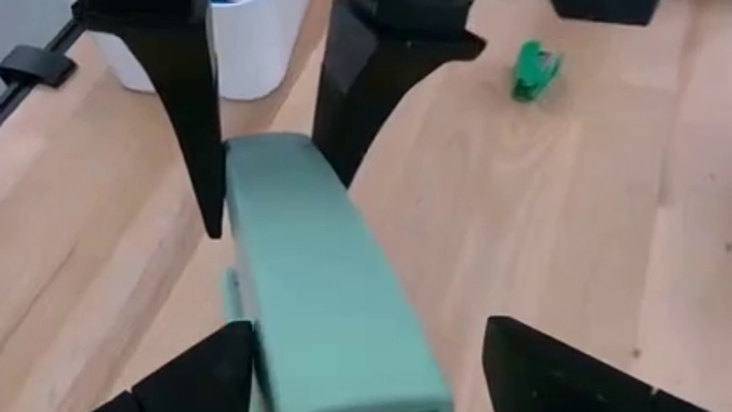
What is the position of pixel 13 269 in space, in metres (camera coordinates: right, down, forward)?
(-0.208, 0.037, 0.312)

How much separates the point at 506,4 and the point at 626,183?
0.171m

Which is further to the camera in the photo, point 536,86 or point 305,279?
point 536,86

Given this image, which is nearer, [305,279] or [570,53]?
[305,279]

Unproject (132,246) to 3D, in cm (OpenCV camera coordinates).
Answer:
(-13.7, 2.3, 32.0)

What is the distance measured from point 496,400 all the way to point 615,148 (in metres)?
0.294

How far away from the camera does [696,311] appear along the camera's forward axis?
0.296m

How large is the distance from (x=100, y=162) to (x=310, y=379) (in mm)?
325

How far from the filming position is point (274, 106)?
0.383 m

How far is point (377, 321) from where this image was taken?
0.094 meters

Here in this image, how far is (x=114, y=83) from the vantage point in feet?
1.311

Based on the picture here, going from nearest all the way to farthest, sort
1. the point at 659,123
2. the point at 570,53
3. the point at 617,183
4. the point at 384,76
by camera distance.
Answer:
the point at 384,76 < the point at 617,183 < the point at 659,123 < the point at 570,53

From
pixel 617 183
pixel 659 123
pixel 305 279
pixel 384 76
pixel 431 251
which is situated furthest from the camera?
pixel 659 123

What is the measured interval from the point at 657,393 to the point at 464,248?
0.243 metres

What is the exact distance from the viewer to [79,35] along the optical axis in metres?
0.432

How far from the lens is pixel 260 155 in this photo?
156mm

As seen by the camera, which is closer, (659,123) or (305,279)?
(305,279)

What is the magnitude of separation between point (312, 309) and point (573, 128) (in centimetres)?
30.9

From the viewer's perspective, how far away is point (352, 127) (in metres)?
0.159

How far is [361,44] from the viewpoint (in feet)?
0.485

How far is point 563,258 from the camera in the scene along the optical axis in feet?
1.029

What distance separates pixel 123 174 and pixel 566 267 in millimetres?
270

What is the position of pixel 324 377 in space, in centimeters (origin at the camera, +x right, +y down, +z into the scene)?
(-0.6, 2.6, 8.3)
